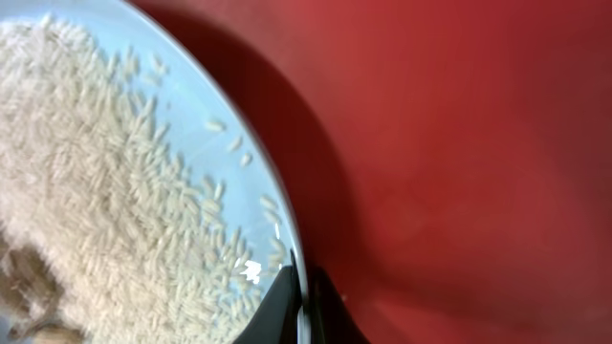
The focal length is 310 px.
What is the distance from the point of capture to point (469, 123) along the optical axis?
80mm

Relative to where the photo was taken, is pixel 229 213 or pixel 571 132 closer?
pixel 571 132

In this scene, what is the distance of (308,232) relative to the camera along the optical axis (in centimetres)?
9.9

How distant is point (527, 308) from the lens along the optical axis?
88mm

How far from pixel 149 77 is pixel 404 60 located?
7.8 cm

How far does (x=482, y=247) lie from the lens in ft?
0.29

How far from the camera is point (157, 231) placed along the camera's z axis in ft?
0.35

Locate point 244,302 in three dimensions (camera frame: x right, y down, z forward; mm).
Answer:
(-21, 43, 103)

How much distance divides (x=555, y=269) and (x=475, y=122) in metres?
0.05

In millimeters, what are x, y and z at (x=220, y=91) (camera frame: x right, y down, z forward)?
(-26, -25, 93)

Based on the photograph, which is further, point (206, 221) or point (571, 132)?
point (206, 221)

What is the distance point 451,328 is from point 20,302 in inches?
6.79

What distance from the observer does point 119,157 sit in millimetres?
105

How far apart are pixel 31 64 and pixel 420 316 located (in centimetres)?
16.3

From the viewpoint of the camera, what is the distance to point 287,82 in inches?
3.51

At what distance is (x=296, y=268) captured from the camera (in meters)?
0.09

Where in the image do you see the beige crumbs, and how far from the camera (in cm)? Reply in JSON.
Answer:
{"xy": [105, 182], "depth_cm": 10.8}
